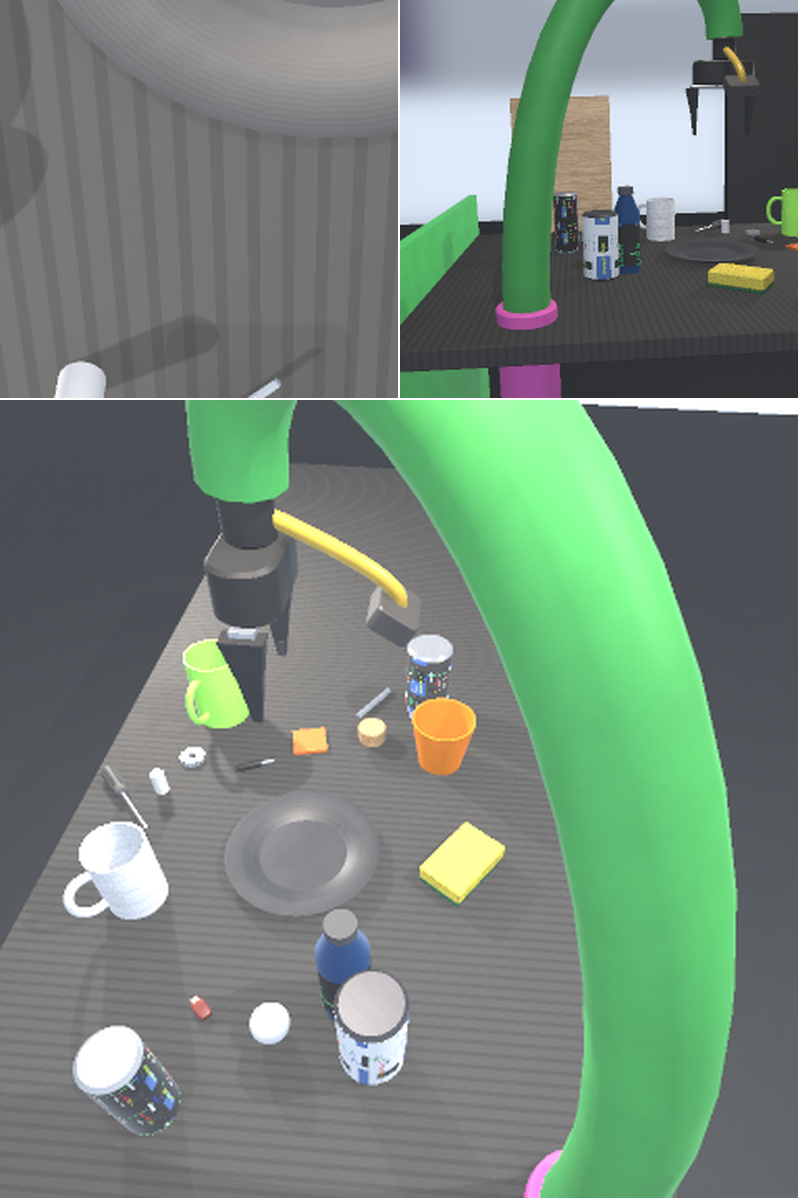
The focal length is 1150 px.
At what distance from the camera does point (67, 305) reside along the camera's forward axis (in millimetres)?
431

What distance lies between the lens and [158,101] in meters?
0.38

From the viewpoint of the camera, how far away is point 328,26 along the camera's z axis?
0.35 m

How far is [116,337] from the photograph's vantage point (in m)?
0.44
